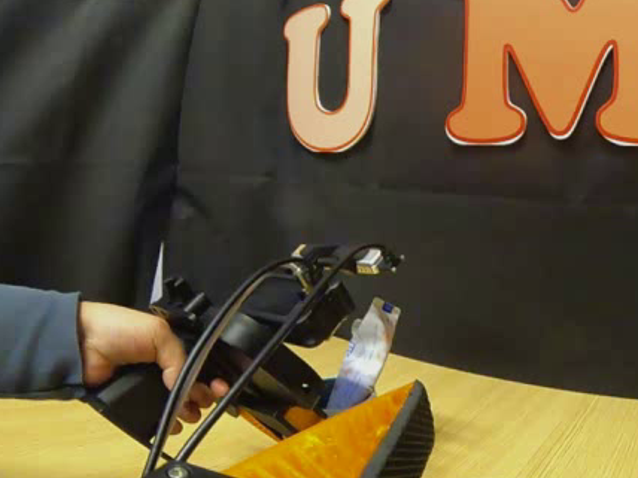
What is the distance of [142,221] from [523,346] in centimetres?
87.8

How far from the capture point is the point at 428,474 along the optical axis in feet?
1.422

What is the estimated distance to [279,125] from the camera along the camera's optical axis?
91.9 centimetres

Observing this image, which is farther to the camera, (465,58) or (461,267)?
(461,267)

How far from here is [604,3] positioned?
386 mm

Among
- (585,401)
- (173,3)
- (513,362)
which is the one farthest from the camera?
(173,3)

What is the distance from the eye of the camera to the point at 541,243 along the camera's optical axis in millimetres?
522

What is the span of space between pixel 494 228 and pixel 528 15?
1.007ft

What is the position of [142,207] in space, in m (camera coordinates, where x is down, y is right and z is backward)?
(-0.064, -0.430, -1.071)

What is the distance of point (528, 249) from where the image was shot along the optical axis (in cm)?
54.0

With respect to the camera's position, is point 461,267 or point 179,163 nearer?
point 461,267

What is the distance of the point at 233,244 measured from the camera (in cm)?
104.9

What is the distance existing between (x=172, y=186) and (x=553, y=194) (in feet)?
2.900

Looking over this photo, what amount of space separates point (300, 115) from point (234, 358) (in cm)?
62.3

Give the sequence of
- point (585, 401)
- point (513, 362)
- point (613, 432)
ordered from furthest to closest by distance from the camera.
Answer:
point (513, 362), point (585, 401), point (613, 432)

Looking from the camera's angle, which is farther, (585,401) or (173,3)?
(173,3)

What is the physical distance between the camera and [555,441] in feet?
1.452

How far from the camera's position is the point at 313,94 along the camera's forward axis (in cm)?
82.0

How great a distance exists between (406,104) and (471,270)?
27.8cm

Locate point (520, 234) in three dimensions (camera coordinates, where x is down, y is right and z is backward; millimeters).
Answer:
(-4, 245, -543)

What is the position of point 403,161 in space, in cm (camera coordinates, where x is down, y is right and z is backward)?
(-12.6, 12.0, -67.0)

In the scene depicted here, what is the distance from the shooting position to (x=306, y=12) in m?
0.820

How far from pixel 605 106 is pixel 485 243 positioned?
25.6 centimetres
